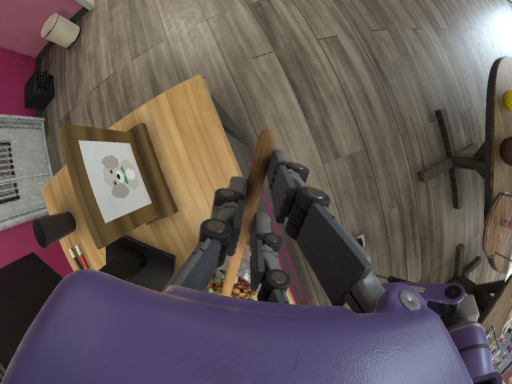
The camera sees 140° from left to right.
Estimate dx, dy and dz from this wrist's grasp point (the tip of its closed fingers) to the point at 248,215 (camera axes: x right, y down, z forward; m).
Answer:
(-0.003, 0.011, 0.017)

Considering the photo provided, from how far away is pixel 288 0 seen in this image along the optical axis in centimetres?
100.1

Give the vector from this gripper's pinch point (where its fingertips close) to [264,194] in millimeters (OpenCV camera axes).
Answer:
(49, 6, 984)

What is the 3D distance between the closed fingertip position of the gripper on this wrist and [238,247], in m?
0.053

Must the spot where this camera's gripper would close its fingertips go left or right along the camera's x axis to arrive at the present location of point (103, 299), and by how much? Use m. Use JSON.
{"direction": "left", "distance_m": 0.020}

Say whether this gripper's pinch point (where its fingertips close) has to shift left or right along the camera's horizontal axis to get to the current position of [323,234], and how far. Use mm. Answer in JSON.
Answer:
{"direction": "right", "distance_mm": 27}

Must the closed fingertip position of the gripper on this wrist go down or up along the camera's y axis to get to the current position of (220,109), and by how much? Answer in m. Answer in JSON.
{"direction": "up", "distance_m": 0.237}

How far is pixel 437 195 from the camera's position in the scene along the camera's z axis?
1.166 meters

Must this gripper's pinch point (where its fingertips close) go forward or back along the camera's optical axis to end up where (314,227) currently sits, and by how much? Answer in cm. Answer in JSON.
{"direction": "back", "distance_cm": 7.1}

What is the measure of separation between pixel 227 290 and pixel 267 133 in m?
0.167

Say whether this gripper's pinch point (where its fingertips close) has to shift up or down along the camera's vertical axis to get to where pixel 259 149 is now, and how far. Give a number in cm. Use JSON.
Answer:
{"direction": "up", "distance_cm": 3.7}

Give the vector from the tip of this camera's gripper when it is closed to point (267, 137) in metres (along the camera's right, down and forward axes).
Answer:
(0.010, -0.044, -0.011)

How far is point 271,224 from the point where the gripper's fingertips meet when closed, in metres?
0.734

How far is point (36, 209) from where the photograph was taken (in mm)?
997

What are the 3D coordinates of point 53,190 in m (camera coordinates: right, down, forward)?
(-0.614, -0.005, 0.421)

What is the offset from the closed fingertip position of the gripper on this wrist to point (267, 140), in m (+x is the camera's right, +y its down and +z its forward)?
(0.010, -0.042, -0.010)

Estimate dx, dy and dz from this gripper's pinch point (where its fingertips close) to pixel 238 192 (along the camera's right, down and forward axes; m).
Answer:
(-0.009, -0.008, -0.014)

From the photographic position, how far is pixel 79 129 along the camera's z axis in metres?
0.218
